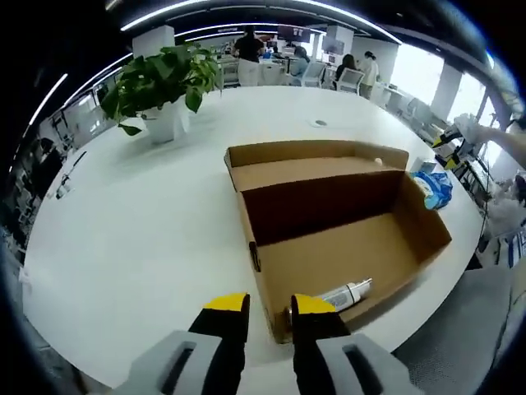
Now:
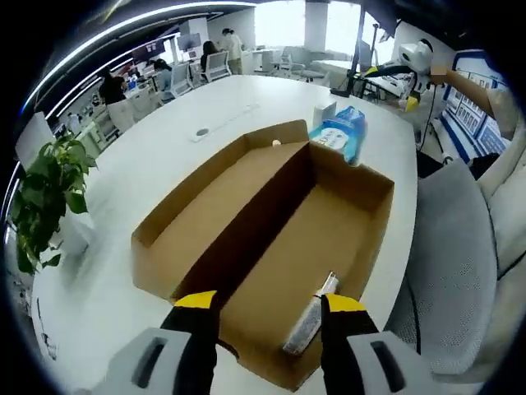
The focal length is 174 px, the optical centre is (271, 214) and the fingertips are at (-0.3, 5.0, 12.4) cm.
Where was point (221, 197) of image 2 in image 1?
[321, 166]
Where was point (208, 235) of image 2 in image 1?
[292, 176]
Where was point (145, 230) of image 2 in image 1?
[243, 153]
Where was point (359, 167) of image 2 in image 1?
[433, 211]
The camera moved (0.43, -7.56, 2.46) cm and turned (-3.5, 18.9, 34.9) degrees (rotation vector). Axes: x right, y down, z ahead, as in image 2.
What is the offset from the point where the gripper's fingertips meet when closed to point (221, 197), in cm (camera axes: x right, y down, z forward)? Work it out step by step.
Same point in image 1: (321, 166)
Lens distortion: too large to triangulate
Estimated depth ≈ 24.3 cm
Right of the camera ≈ -7.2 cm
Down from the camera ≈ -2.5 cm
Offset = (right, down, depth) − fingertips = (-7.2, -2.5, 24.3) − (-0.3, 5.0, 12.4) = (-6.9, -7.5, 11.9) cm
Between the fingers? no
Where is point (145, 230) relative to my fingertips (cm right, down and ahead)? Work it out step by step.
Same point in image 1: (243, 153)
Lens distortion: too large to triangulate
Estimated depth ≈ 23.5 cm
Right of the camera ≈ -21.0 cm
Down from the camera ≈ 2.7 cm
Offset = (right, down, depth) − fingertips = (-21.0, 2.7, 23.5) − (-0.3, 5.0, 12.4) = (-20.7, -2.3, 11.1) cm
Between the fingers? no
